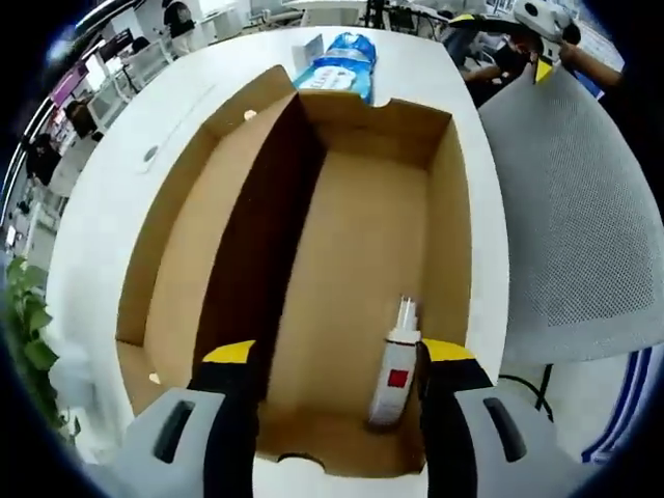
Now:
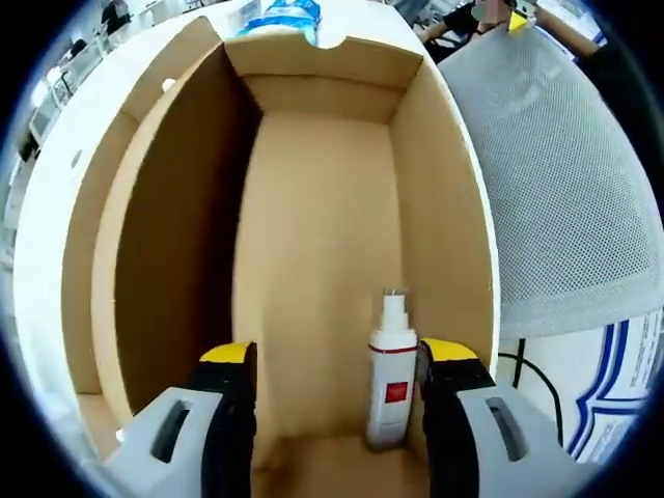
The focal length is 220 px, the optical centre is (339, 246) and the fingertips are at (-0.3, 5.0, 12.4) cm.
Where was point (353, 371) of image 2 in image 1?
[368, 359]
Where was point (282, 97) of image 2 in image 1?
[343, 138]
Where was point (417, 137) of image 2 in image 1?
[442, 184]
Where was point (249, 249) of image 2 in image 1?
[306, 257]
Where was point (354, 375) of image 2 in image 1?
[369, 362]
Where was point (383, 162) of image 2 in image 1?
[418, 201]
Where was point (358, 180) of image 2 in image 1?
[396, 213]
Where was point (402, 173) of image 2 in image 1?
[430, 211]
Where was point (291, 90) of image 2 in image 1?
[349, 134]
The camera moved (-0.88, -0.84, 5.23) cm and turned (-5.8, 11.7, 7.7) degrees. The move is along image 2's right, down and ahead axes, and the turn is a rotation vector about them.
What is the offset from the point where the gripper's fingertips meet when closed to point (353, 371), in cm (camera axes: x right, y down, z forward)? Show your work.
Same point in image 1: (368, 359)
Lens distortion: noticeable, but triangulation still works here
Without the rotation = (368, 359) rotated by (5.8, -11.7, -7.7) degrees = (335, 329)
Shift in y = 329 - 371 = -42 px
Pixels from centre = 329 - 246 = 83 px
Depth = (focal length * move down - pixels from centre * move ahead) / shift = (220 * (-0.84) - 83 * 5.23) / (-42) = (-184.8 - 434.09) / (-42) = -618.89 / (-42) = 14.7 cm
Right of the camera: about 1.0 cm
Down from the camera: about 9.5 cm
Offset = (right, down, depth) - fingertips = (1.0, 9.5, 14.7) - (-0.3, 5.0, 12.4) = (1.3, 4.5, 2.3) cm
Between the fingers? no
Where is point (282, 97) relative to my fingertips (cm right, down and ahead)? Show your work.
Same point in image 1: (343, 138)
Lens distortion: too large to triangulate
Depth: about 15.2 cm
Right of the camera: about -4.9 cm
Down from the camera: about -12.9 cm
Offset = (right, down, depth) - fingertips = (-4.9, -12.9, 15.2) - (-0.3, 5.0, 12.4) = (-4.6, -17.9, 2.8) cm
Between the fingers? no
